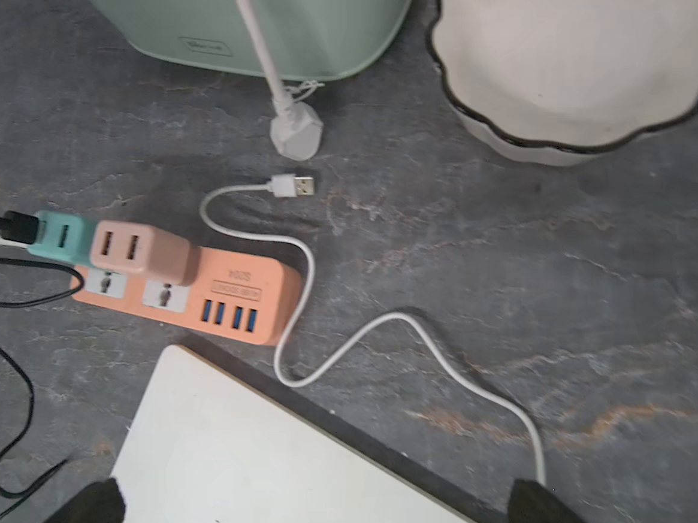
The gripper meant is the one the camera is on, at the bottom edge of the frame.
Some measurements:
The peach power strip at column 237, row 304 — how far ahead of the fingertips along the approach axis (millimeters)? Ignoring sideways offset, the peach power strip at column 237, row 304 is ahead of the fingertips along the gripper's pointing direction by 146 mm.
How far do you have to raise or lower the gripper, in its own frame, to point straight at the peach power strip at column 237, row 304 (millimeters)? The up/down move of the end effector in its own frame that lines it up with the peach power strip at column 237, row 304 is 37 mm down.
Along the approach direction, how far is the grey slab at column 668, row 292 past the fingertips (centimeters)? Moving straight along its axis, the tool tip reaches the level of the grey slab at column 668, row 292 after 11.8 cm.
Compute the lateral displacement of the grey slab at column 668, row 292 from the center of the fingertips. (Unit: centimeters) The arm's lateral step to align the jaws with the grey slab at column 668, row 292 is 17.9 cm right.
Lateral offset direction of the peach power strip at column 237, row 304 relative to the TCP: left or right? Horizontally, the peach power strip at column 237, row 304 is offset from the gripper to the left.
